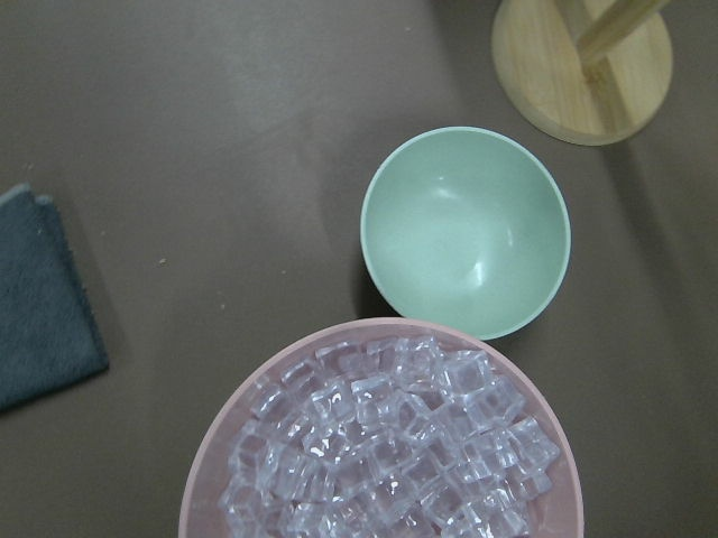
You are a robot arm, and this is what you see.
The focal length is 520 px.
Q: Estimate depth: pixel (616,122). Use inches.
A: 15.7 in
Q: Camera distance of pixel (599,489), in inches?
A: 14.5 in
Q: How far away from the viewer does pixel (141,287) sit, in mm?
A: 342 mm
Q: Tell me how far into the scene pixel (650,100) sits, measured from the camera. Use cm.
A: 40.5 cm
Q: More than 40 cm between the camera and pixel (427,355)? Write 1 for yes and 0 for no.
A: 0
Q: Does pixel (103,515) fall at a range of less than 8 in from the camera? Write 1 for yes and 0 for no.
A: 0
